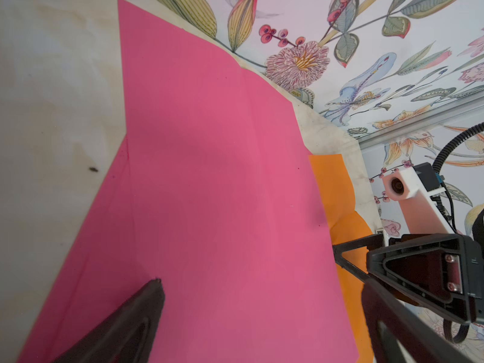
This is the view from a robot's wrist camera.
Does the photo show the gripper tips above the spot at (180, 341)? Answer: yes
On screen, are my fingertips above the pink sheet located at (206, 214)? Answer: no
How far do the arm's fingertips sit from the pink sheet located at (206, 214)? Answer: 5.5 cm
